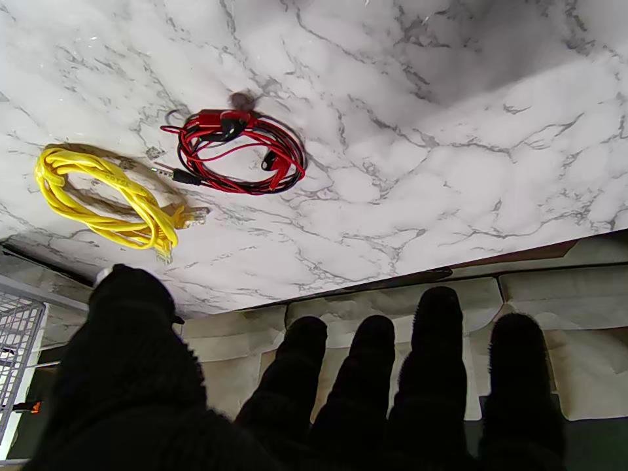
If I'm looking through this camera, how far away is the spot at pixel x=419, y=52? approx. 18.3 centimeters
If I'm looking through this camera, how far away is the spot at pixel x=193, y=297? approx. 45.7 centimeters
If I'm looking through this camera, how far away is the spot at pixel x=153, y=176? approx. 26.0 centimeters
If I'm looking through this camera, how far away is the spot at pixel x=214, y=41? approx. 17.8 centimeters
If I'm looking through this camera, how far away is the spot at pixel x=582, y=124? approx. 22.7 centimeters
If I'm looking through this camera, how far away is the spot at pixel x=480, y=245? approx. 36.8 centimeters
